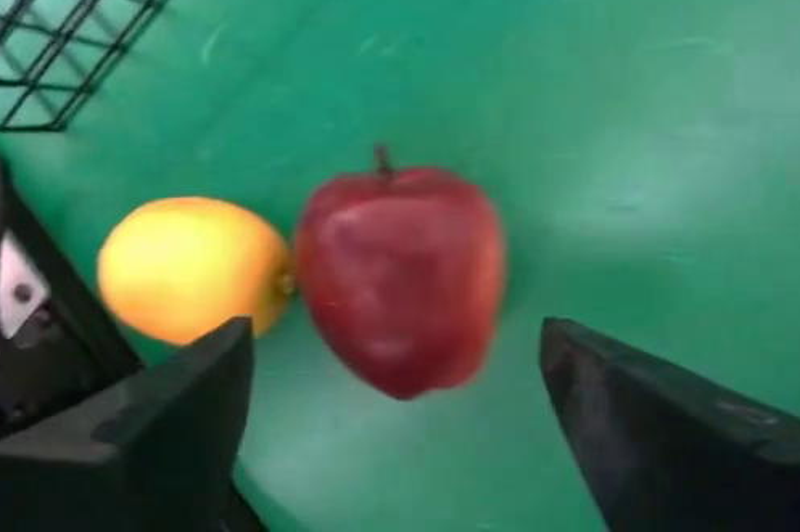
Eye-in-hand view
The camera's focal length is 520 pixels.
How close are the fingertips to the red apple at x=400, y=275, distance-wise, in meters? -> 0.041 meters
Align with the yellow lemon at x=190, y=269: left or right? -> Left
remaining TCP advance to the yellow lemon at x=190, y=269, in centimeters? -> 6.9 centimeters
